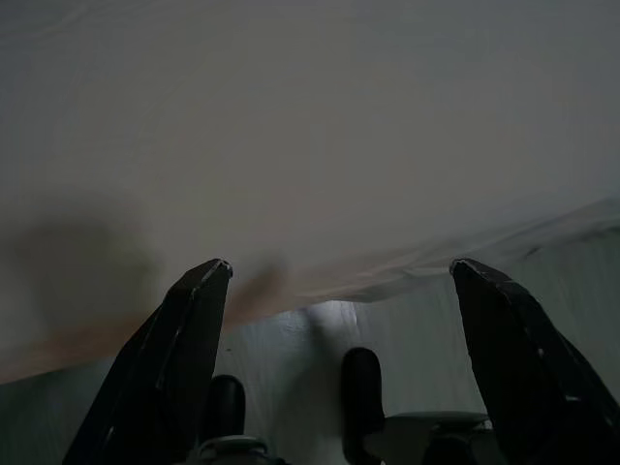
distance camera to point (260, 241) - 8.1 in.
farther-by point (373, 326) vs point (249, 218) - 18.3 in.
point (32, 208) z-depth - 7.7 in.
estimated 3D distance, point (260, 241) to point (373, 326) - 20.0 in.
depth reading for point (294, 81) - 8.8 in.
